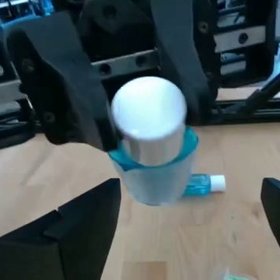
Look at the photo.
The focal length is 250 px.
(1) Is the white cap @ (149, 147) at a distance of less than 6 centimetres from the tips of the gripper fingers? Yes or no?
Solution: Yes
